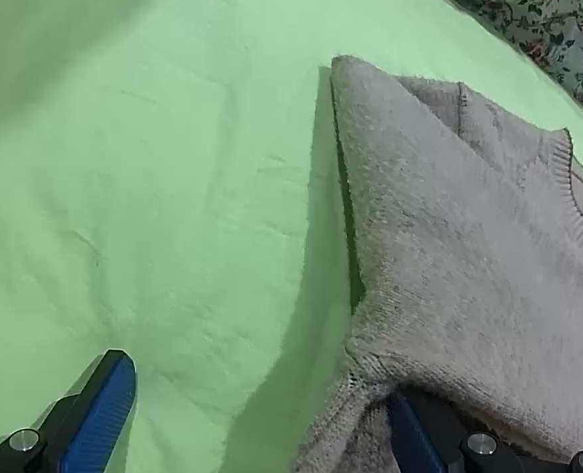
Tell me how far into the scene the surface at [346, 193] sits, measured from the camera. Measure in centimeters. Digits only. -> 18
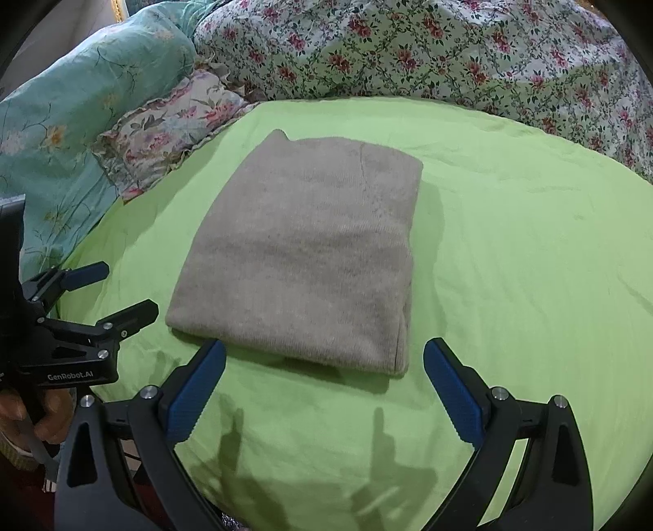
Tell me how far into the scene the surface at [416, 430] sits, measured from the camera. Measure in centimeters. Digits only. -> 15
